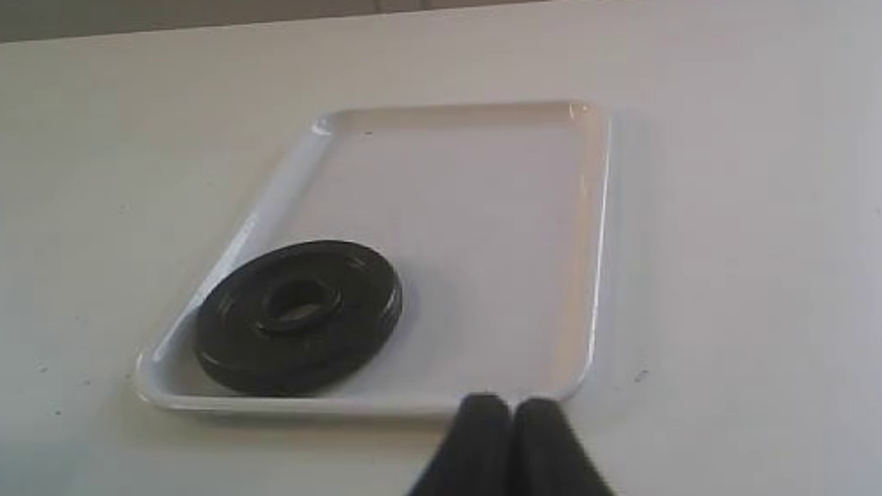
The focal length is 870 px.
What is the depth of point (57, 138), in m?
0.613
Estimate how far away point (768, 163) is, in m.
0.463
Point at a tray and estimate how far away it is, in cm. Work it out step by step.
Location: (480, 198)
Edge pixels: (217, 260), (600, 260)
Size in the image = 600 - 217 = 383 px
Physical size ≈ 19.8 cm
Distance = focal length × physical size / size in the image = 870 × 19.8 / 383 = 45.0 cm
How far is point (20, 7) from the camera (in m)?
0.816
